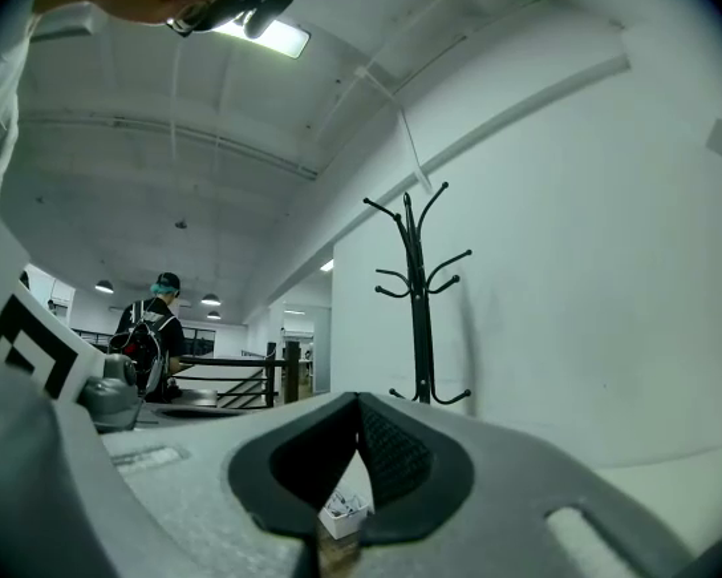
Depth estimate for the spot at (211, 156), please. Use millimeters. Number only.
2182
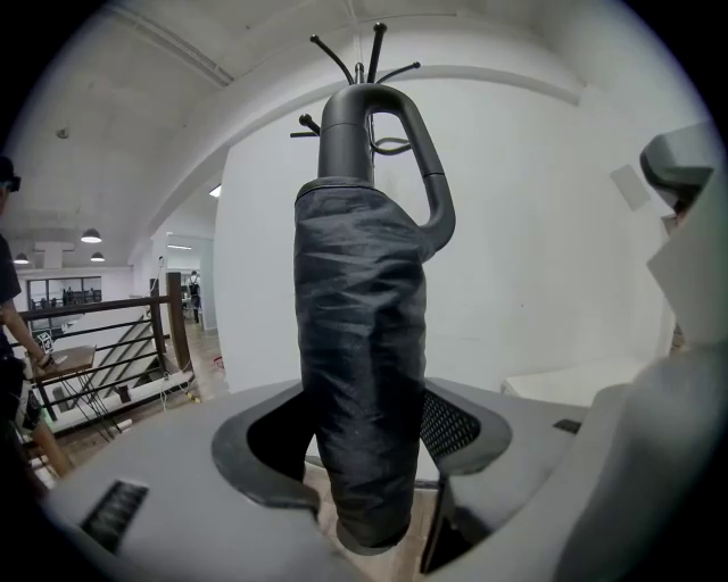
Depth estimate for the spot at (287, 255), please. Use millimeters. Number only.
743
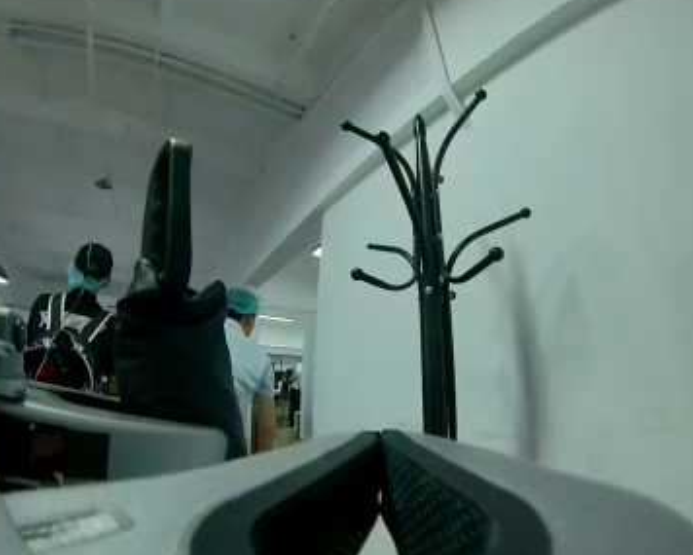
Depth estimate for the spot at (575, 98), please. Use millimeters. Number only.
577
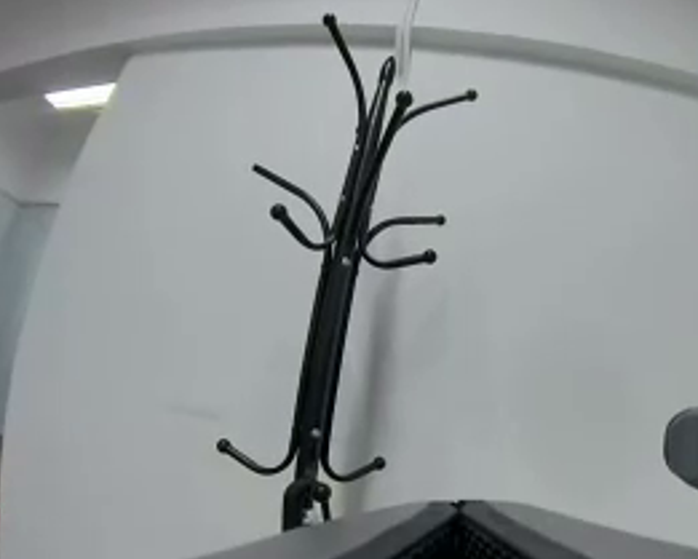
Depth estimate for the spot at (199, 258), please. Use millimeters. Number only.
1078
